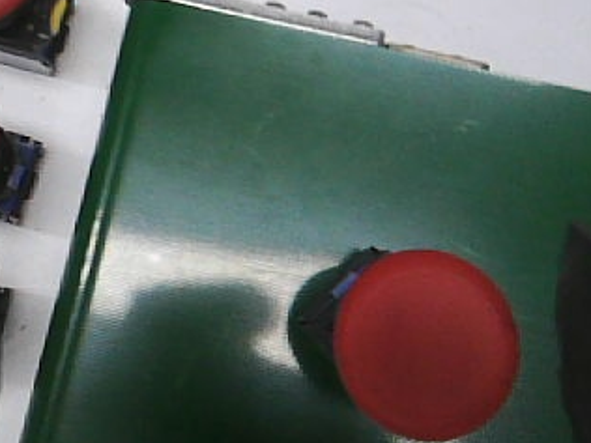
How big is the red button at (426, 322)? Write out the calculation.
True span ~ 3.6 cm
Edge pixels: (426, 251), (426, 440)
Span in pixels = 440 - 251 = 189 px
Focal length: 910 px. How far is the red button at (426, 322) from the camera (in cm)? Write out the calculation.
Distance = focal length * true span / span in pixels = 910 * 3.6 / 189 = 17.3 cm
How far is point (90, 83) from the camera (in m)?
0.338
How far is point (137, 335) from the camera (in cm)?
25.5
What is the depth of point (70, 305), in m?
0.258
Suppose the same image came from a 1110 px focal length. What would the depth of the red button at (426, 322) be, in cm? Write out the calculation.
Distance = focal length * true span / span in pixels = 1110 * 3.6 / 189 = 21.1 cm
